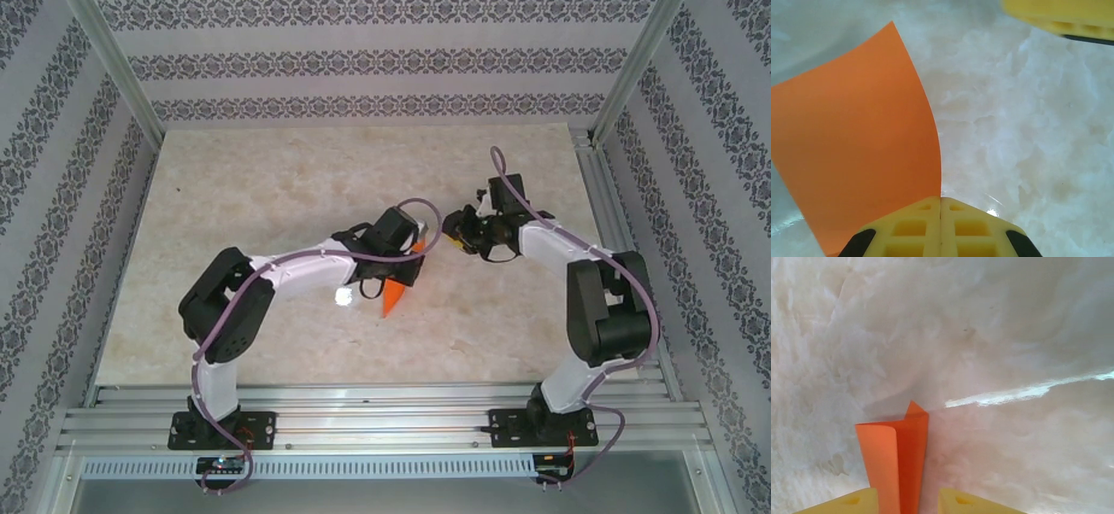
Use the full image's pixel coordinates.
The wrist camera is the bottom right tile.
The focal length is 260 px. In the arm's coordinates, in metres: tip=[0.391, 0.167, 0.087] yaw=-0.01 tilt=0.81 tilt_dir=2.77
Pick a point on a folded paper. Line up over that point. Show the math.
Folded paper: pixel (897, 452)
Where the gripper would land: (1000, 445)
Error right in the picture ≈ -0.082 m
Error up in the picture ≈ -0.026 m
Picture right, in the arm's axes = (cos(yaw), sin(yaw)) = (cos(-0.01), sin(-0.01)) = (1.000, -0.010)
Picture up, in the arm's axes = (-sin(yaw), cos(yaw)) = (0.010, 1.000)
Move = error right · picture right + error up · picture up = -0.082 · (1.000, -0.010) + (-0.026) · (0.010, 1.000) = (-0.082, -0.025) m
Goal = tip + move = (0.391, 0.167) + (-0.082, -0.025) = (0.309, 0.142) m
Length of the move = √((-0.082)² + (-0.025)²) = 0.086 m
Already lined up (within 0.02 m)? 0.086 ≥ 0.02, so no
